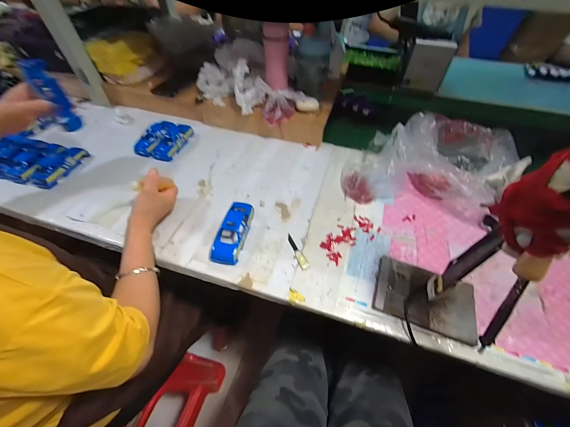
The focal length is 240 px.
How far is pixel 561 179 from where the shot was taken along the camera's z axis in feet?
0.62

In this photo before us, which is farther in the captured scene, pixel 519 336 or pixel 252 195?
pixel 252 195

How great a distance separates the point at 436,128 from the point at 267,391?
0.69 metres

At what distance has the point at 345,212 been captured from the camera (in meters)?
0.51

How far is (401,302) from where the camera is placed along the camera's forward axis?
38.6cm

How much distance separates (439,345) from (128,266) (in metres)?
0.50

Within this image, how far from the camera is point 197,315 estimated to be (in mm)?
584

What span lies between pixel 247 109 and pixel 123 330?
52.6cm

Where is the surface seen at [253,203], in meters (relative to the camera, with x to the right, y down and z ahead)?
(-0.067, -0.021, 0.527)

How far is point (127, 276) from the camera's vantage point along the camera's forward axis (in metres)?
0.39

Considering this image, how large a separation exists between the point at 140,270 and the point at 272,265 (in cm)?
21.9

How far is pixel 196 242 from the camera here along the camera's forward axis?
0.47 metres

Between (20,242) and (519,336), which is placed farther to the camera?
(519,336)

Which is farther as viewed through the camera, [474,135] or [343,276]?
[474,135]

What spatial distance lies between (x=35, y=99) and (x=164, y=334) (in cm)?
53.1

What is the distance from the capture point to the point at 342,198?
53.9 cm

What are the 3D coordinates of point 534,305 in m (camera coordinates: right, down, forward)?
(0.400, 0.147, 0.389)

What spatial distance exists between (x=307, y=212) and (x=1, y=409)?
0.48 meters

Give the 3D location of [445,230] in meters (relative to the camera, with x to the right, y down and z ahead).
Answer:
(0.317, 0.033, 0.482)

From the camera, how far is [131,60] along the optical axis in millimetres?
696

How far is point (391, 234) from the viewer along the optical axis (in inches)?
18.77

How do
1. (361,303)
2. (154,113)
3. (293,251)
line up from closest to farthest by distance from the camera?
(361,303), (293,251), (154,113)

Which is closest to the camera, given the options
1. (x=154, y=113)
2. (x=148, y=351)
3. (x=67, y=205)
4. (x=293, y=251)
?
(x=148, y=351)
